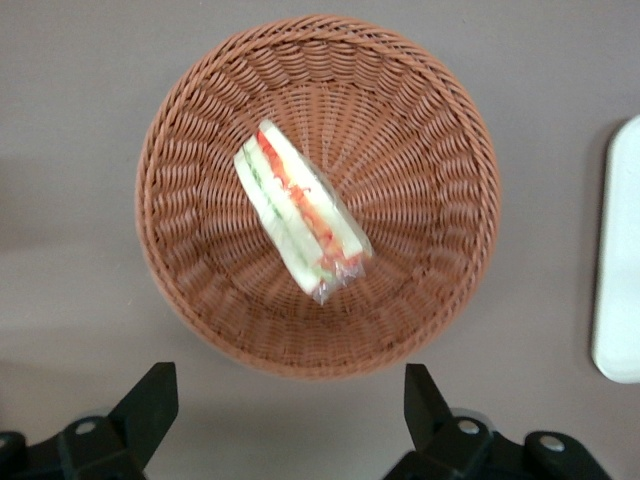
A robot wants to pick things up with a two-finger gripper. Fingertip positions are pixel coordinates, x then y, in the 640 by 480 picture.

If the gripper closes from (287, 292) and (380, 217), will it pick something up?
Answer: Yes

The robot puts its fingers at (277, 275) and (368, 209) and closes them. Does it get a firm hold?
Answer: Yes

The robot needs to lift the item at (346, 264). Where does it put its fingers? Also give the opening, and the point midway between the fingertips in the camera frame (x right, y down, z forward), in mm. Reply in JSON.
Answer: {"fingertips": [[265, 271], [350, 179]], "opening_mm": 87, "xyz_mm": [-11, -12, 266]}

